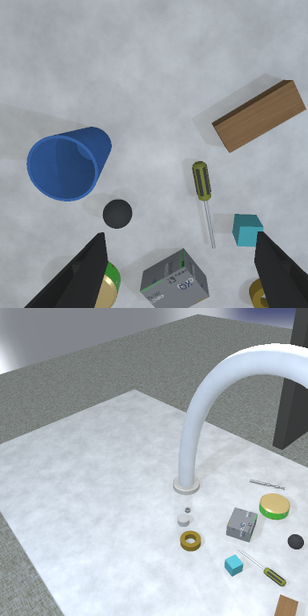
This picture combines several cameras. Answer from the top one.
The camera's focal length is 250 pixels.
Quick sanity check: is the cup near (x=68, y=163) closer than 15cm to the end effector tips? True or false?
False.
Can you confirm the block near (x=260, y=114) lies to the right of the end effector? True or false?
True.
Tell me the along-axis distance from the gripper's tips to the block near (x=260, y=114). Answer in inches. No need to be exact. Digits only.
8
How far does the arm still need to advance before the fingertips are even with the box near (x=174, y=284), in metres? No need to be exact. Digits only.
0.18
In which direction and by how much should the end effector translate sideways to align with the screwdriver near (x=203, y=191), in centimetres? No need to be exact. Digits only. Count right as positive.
+3
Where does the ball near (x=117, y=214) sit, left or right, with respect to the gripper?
left
